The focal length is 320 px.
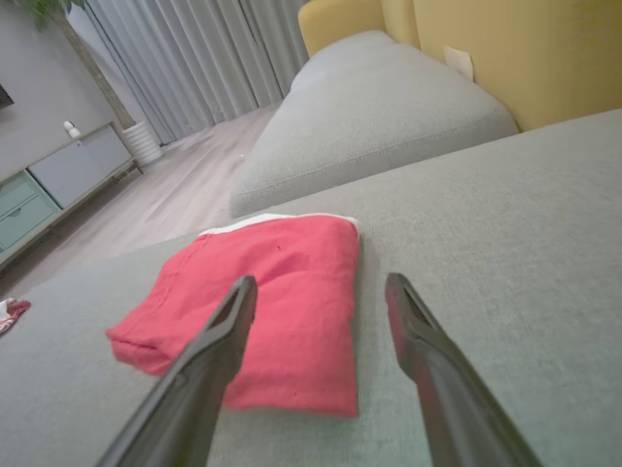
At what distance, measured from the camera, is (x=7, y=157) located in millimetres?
2291

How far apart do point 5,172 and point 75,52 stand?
1.443 metres

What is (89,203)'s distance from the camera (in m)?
2.886

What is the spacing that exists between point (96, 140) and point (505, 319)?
3220mm

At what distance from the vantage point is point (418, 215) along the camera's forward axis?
0.278m

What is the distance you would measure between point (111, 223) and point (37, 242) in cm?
82.9

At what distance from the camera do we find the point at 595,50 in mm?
404

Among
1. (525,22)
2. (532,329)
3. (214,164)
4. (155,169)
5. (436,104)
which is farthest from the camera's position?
(155,169)

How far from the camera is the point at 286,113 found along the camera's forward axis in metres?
0.964

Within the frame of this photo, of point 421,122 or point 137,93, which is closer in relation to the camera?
point 421,122

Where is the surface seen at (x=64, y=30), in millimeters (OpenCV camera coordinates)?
(-2182, -1801, 2879)

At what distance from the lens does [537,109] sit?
1.669 ft

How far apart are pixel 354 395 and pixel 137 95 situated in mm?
4563

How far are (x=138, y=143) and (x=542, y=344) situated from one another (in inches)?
146.84

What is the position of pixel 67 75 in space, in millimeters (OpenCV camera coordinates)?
(-2220, -1437, 2961)

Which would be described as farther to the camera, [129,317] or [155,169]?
[155,169]

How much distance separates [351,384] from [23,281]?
2.384m

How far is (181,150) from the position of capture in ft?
11.139

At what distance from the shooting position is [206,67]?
3626mm

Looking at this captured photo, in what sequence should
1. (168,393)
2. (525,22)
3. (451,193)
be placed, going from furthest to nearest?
(525,22)
(451,193)
(168,393)

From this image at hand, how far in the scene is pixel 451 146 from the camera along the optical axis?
0.542 m

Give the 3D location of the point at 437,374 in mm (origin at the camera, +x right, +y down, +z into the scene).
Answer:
(29, 32, 69)

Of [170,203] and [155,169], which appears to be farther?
[155,169]
